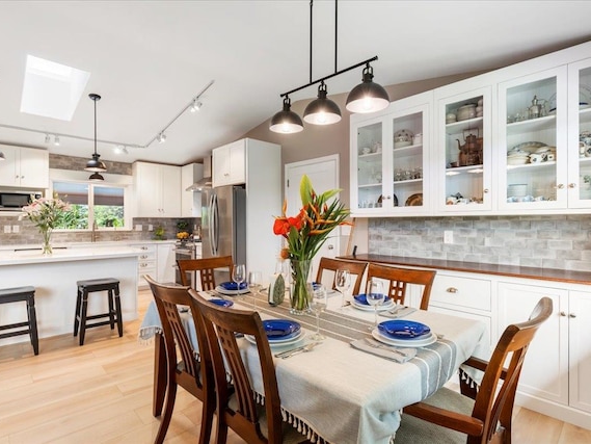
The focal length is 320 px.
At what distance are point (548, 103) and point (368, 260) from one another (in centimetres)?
185

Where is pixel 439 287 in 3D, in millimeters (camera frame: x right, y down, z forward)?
(1156, 523, 2517)

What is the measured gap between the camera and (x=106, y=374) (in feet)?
8.99

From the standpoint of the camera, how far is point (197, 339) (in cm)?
148

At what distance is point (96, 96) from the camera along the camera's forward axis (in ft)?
12.2

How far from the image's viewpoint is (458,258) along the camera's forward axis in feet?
9.53

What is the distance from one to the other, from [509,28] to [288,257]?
7.14 feet

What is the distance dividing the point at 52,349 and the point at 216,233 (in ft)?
6.99

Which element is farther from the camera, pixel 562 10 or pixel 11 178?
pixel 11 178

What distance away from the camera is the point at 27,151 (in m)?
5.15

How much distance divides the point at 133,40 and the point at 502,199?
3.31m

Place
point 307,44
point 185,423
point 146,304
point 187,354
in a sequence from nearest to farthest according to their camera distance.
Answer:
point 187,354 < point 185,423 < point 307,44 < point 146,304

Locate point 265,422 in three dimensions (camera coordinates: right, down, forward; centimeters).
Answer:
(-12, 79, 126)

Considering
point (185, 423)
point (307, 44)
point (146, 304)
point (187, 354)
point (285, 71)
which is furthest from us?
point (146, 304)

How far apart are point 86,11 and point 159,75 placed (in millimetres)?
963

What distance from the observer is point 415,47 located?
99.4 inches

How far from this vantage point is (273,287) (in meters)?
1.81

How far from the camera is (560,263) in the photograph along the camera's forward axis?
234cm

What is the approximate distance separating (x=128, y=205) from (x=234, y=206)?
10.3ft

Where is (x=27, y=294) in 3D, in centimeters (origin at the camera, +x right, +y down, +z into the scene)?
(-248, 67, 308)

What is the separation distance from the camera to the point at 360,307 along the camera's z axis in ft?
5.78

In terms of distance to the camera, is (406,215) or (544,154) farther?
(406,215)

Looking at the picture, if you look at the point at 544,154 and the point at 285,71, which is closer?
the point at 544,154
